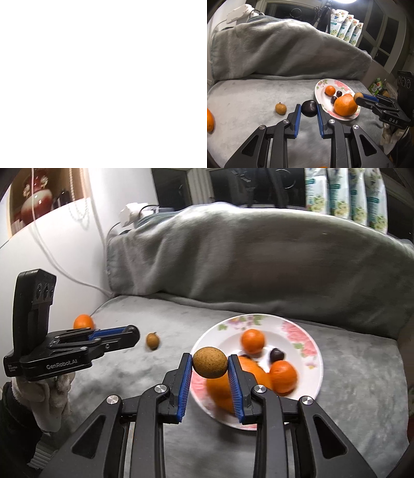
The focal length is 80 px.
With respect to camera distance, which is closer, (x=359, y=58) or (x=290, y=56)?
(x=290, y=56)

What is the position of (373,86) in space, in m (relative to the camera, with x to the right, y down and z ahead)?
(0.671, 0.003, 0.631)

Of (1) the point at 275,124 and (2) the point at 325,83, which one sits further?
(2) the point at 325,83

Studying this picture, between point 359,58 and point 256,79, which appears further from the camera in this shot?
point 359,58

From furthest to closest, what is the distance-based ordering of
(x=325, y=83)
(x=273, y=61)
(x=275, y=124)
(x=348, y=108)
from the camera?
(x=325, y=83) > (x=273, y=61) > (x=348, y=108) > (x=275, y=124)

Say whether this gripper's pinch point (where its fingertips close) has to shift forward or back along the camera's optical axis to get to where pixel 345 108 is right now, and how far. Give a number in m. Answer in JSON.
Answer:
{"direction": "forward", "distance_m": 0.052}

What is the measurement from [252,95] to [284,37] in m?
0.193

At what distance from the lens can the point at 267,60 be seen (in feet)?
0.728

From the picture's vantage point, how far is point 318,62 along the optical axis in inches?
11.41

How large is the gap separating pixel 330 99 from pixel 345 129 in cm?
20.1

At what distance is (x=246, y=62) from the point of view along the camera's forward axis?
18.6 cm

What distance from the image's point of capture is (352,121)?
0.702 ft

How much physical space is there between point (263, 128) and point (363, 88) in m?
0.509

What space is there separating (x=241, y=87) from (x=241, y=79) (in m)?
0.042

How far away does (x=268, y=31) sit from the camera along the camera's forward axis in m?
0.160

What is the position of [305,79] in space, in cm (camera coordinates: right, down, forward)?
(-1.4, -2.4, 31.5)

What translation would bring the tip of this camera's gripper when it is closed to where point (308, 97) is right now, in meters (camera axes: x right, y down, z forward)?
(-0.001, 0.001, 0.120)

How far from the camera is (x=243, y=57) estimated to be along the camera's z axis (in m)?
0.176

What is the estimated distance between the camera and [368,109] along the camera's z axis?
0.274m

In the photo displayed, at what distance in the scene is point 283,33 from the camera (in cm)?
18.5

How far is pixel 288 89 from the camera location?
25.4cm

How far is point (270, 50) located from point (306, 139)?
0.838ft

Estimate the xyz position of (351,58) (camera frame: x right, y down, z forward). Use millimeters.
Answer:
(206, -134, 330)

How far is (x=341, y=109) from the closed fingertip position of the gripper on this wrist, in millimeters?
107

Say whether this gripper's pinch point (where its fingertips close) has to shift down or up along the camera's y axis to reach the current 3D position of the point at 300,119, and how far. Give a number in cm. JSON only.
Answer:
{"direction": "down", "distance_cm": 5.0}

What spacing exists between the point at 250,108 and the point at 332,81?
298mm

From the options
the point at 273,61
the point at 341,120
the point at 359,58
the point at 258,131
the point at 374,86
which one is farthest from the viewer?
the point at 374,86
